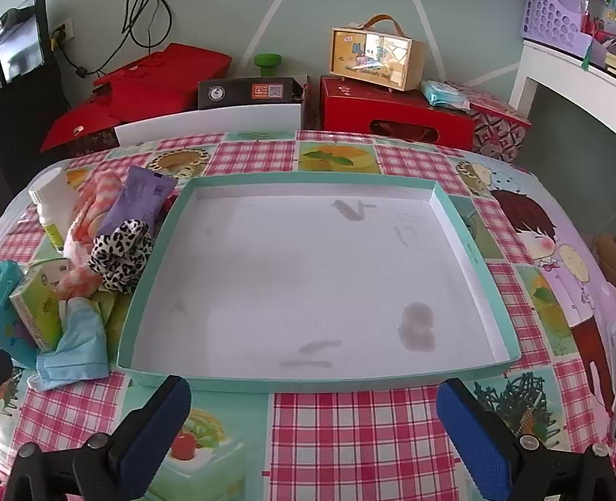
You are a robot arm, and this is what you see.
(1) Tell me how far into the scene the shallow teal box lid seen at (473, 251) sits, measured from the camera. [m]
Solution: 0.250 m.
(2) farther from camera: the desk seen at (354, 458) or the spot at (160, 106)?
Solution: The spot at (160, 106) is further away.
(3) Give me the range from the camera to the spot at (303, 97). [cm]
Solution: It's roughly 51.8 cm from the lens.
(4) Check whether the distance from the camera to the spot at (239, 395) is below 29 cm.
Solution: yes
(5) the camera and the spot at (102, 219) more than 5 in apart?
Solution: yes
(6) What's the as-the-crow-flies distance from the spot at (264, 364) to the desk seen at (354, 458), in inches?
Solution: I'd say 3.5 in.
